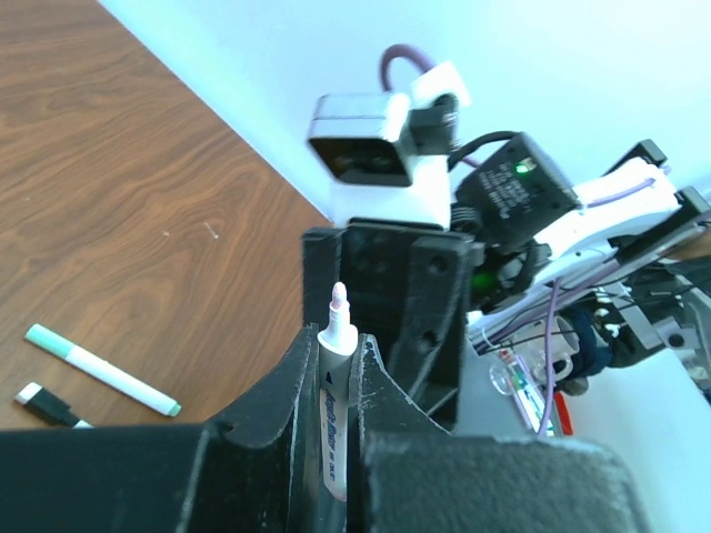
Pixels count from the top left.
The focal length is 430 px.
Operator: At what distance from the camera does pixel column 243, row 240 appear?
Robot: 54.7 centimeters
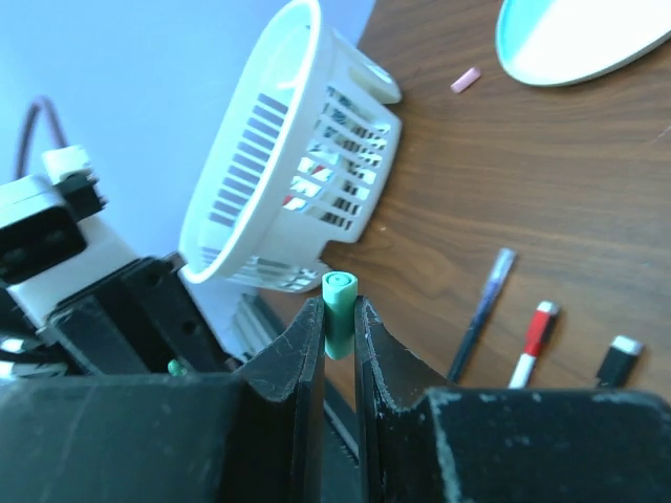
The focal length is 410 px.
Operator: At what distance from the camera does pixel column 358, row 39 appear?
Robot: 76.9 centimeters
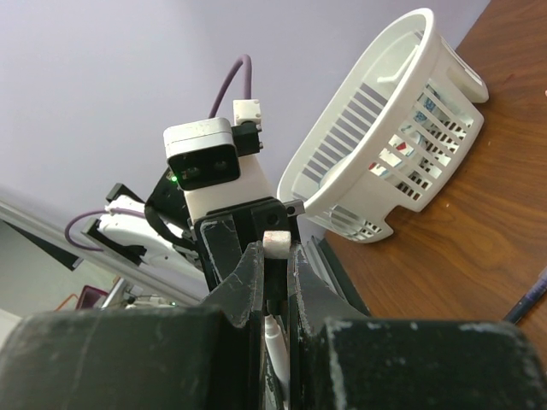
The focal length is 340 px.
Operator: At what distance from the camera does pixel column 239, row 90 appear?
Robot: 72.6 centimeters
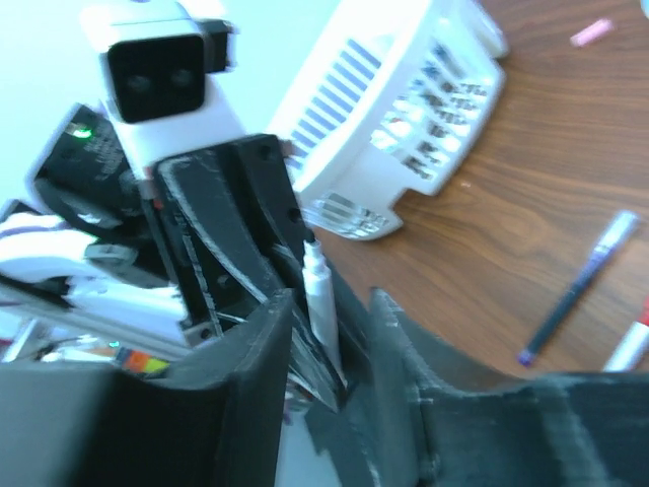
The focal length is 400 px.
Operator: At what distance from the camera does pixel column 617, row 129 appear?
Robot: 33.9 centimeters
